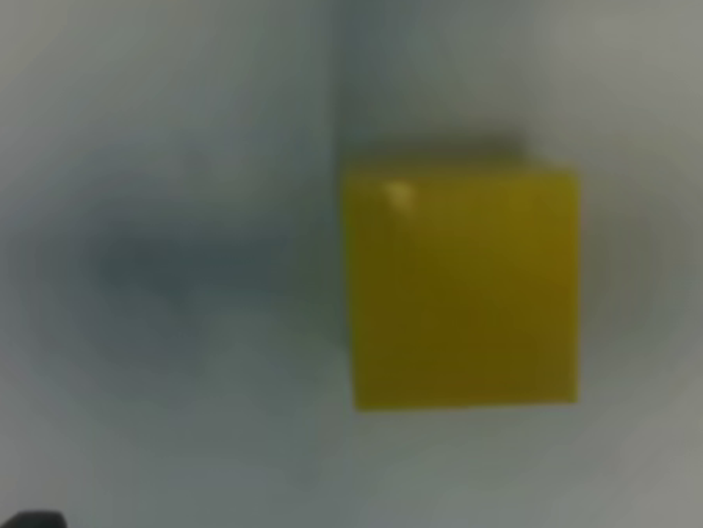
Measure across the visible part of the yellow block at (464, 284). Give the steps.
True span ≈ 4.1 cm
Opposite edges: (349, 284), (576, 284)
Span in the image = 576 - 349 = 227 px
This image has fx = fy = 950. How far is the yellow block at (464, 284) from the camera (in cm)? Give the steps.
Depth = focal length * true span / span in the image = 950 * 4.1 / 227 = 17.2 cm
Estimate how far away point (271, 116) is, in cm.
20.2
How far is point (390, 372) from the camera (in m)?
0.173
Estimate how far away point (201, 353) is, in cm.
21.1
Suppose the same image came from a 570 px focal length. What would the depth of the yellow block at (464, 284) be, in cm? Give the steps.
Depth = focal length * true span / span in the image = 570 * 4.1 / 227 = 10.3 cm
